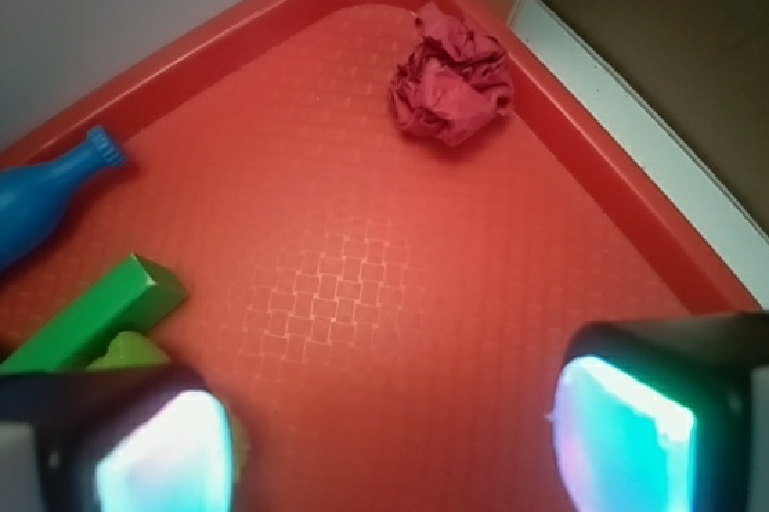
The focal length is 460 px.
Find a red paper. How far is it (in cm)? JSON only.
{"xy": [452, 85], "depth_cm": 17.1}
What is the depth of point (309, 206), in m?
0.192
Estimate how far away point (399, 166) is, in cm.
19.9
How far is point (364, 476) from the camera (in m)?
0.166
